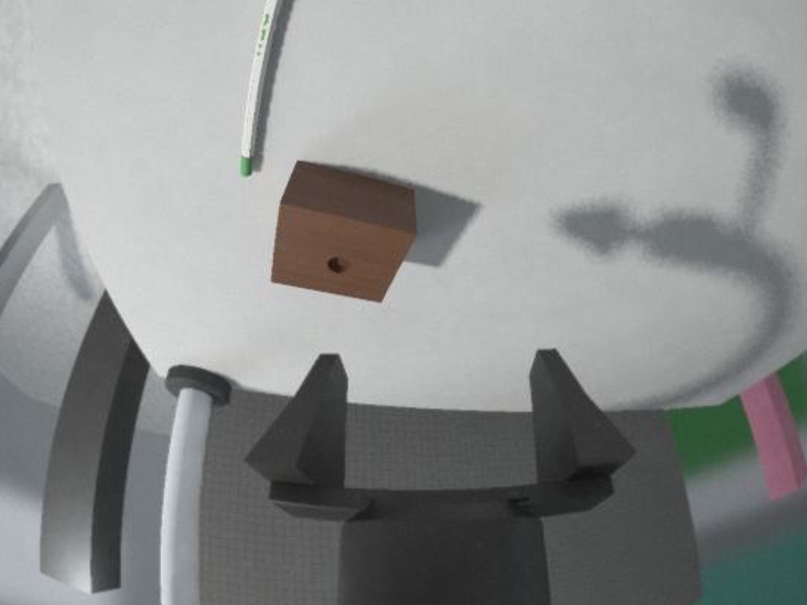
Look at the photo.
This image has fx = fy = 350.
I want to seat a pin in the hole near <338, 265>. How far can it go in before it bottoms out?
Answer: ~0.5 centimetres
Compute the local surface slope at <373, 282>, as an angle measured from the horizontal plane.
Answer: ~0°
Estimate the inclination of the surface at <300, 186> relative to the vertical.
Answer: ~0°
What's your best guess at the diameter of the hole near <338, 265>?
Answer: ~1.3 centimetres
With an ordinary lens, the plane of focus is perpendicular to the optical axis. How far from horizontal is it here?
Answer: ~53°
